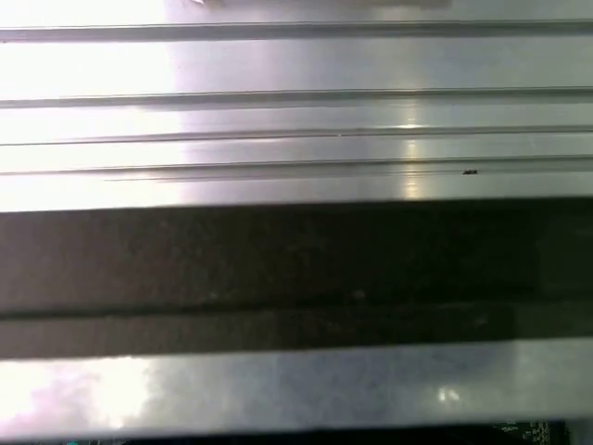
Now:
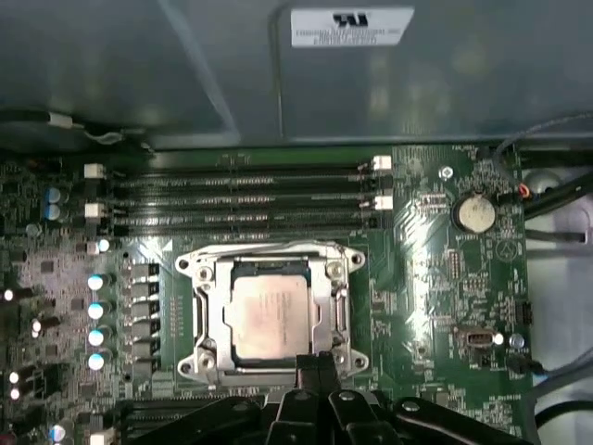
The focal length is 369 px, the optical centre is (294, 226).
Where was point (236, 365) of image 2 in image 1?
out of view
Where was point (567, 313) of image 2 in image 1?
out of view
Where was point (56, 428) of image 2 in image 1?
out of view
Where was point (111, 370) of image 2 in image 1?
out of view
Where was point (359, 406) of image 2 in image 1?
on the gripper
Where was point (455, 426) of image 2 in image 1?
on the gripper
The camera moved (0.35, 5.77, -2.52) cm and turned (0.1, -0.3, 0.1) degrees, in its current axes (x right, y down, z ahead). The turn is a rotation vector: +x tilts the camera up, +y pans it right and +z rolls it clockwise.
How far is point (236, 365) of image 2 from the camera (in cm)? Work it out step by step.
Same point in image 1: out of view, so can't triangulate
Depth by eye ≈ 19.4 cm
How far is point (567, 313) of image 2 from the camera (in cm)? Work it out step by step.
Same point in image 1: out of view, so can't triangulate
Depth by eye ≈ 21.7 cm
